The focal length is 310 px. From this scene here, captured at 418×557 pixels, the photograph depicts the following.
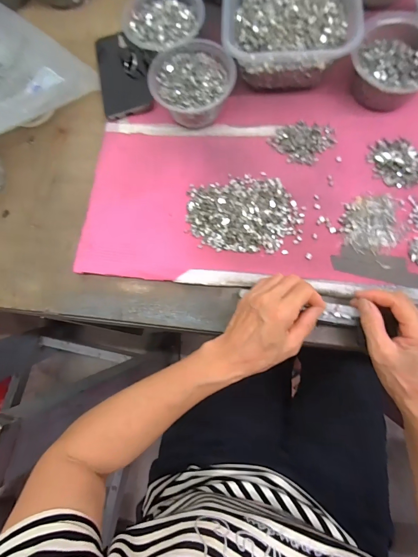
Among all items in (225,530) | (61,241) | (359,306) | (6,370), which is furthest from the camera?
(6,370)

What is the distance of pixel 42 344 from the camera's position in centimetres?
96.2

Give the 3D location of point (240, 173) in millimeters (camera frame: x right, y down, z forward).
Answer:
(43, -148, 437)

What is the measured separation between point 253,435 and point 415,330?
31.2 cm

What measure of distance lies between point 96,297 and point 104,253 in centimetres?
6.0

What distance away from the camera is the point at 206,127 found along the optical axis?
1.512 feet

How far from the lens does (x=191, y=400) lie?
32.2 centimetres

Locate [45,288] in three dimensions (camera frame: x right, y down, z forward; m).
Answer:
(-0.229, 0.014, 0.437)

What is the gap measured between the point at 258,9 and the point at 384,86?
21.1cm

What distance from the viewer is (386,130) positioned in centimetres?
43.2

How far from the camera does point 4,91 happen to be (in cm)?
46.7

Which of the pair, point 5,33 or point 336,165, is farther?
point 5,33

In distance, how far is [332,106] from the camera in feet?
1.45

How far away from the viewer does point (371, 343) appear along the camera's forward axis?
0.33 m

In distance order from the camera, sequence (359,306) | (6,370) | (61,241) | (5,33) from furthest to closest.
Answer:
(6,370) > (5,33) > (61,241) > (359,306)

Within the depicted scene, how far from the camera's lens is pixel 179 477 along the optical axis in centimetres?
43.0

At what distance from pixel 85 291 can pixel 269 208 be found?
0.898 feet

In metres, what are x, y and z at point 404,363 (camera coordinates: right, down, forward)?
(0.197, 0.085, 0.313)

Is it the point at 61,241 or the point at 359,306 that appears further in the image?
the point at 61,241

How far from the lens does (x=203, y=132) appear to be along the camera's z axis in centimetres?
46.0

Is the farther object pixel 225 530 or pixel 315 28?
pixel 315 28

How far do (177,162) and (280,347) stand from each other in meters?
0.30

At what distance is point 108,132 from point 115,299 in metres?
0.26
